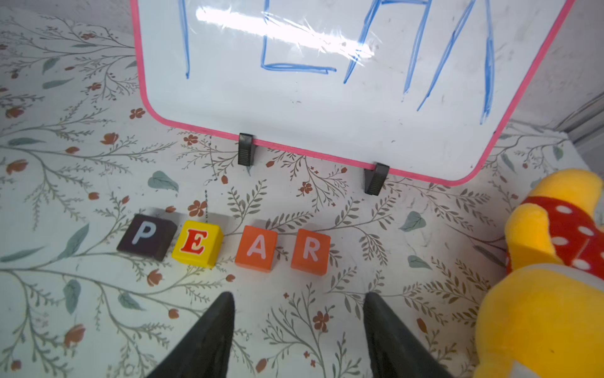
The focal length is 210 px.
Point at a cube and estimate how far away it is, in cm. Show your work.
Position in the image: (259, 240)
Edge pixels: (239, 245), (273, 252)
Span in the image = sqrt((273 - 239)**2 + (252 - 245)**2) = 35 px
True span ~ 2.9 cm
Depth = focal length * true span / span in the image = 210 * 2.9 / 35 = 17.4 cm
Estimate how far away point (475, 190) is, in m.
0.25
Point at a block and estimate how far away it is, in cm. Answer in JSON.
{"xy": [145, 240], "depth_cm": 16.9}
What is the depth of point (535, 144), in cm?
31.1
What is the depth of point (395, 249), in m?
0.21
